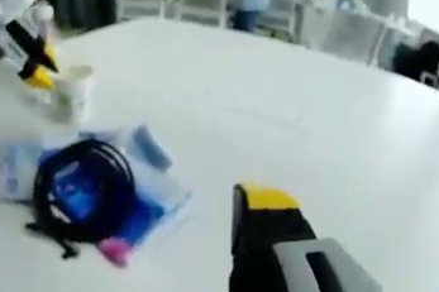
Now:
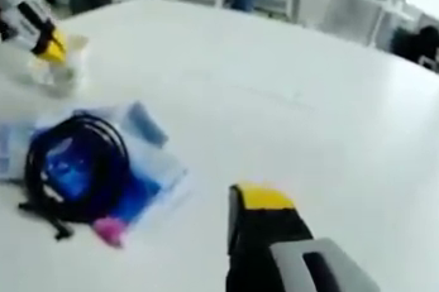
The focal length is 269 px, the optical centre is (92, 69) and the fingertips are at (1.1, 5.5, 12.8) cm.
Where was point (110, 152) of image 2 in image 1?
[116, 176]
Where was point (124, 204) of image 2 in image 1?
[129, 225]
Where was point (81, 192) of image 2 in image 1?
[88, 214]
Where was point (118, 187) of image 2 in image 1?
[123, 209]
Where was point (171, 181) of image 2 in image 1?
[174, 205]
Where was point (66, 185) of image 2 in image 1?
[73, 206]
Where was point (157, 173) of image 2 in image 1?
[161, 198]
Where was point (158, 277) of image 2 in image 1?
out of view
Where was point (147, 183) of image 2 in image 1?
[151, 207]
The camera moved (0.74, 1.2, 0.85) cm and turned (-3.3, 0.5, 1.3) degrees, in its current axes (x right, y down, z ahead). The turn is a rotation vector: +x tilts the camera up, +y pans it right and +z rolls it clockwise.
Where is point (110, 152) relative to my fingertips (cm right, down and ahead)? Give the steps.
Match in image 1: (116, 176)
Lens distortion: small
Without the rotation = (116, 176) rotated by (3.3, -0.5, -1.3) degrees = (115, 158)
Parallax in y = 158 − 152 = 6 px, too small to triangulate
Depth ≈ 25.4 cm
Right of the camera ≈ 1.8 cm
Down from the camera ≈ 8.2 cm
From the fingertips = (right, down, depth) − fingertips = (1.8, 8.2, 25.4) − (1.1, 5.5, 12.8) = (0.7, 2.7, 12.6) cm
Would closing now pinch that exact spot? no
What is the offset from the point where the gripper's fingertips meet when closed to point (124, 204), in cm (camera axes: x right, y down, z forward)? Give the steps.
Match in image 1: (129, 225)
Lens distortion: too large to triangulate
Depth ≈ 22.5 cm
Right of the camera ≈ 3.0 cm
Down from the camera ≈ 12.5 cm
From the fingertips = (right, down, depth) − fingertips = (3.0, 12.5, 22.5) − (1.1, 5.5, 12.8) = (1.9, 7.0, 9.7) cm
Would closing now pinch that exact spot? no
